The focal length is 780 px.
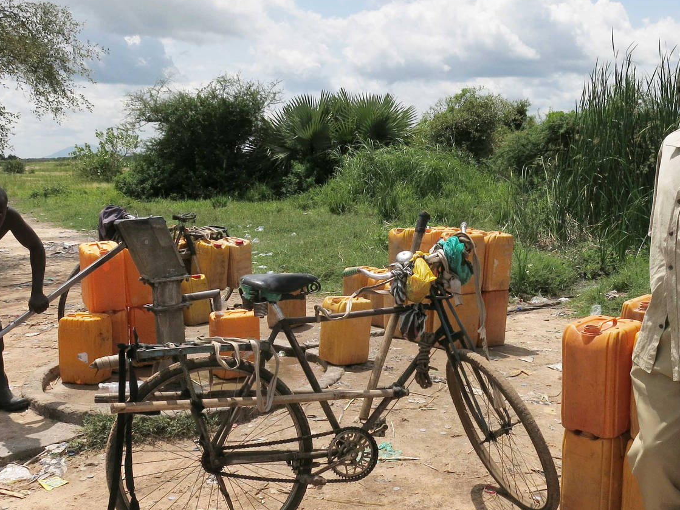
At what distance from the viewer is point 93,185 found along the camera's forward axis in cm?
3061

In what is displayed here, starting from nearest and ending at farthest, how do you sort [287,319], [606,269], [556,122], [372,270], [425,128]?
[287,319] < [372,270] < [606,269] < [556,122] < [425,128]

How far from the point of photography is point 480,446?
12.5 ft

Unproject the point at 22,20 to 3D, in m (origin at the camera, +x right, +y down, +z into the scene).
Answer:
(-5.45, -4.03, 14.10)

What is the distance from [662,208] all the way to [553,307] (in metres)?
5.50

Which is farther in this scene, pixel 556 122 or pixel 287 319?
pixel 556 122

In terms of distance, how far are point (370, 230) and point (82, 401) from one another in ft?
26.4

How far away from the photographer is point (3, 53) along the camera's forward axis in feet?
44.7

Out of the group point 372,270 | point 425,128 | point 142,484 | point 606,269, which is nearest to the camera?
point 142,484

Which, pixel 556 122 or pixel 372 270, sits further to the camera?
pixel 556 122

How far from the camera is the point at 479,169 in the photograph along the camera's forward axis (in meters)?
17.7

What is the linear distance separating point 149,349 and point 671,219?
218 centimetres

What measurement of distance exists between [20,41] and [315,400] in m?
12.4

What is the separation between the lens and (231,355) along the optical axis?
341 cm

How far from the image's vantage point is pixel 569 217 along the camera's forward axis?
10345mm

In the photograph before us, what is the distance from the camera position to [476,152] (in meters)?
21.9

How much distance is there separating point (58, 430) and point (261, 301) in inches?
80.0

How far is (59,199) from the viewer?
82.0 ft

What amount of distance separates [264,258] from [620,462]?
26.8 feet

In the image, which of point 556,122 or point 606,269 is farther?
point 556,122

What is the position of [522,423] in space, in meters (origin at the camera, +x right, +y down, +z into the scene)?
(0.83, 0.76, 3.45)

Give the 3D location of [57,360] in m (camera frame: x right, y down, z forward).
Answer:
(-2.28, 0.86, 6.53)

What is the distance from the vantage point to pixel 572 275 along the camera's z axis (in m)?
9.02
